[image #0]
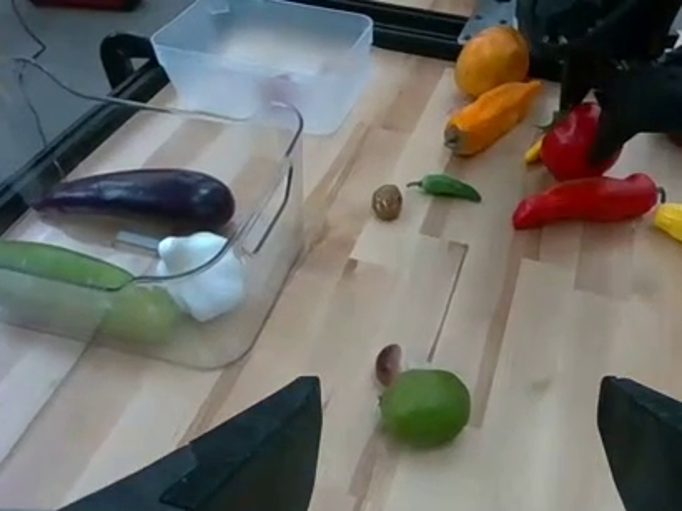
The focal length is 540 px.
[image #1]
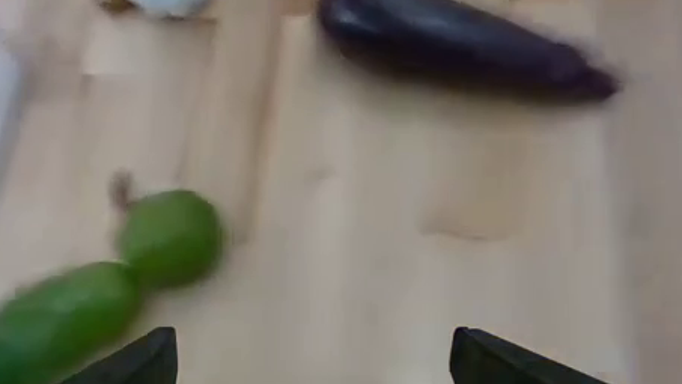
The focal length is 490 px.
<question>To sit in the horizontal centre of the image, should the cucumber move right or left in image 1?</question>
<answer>Right</answer>
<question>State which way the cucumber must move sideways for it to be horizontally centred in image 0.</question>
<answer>Right</answer>
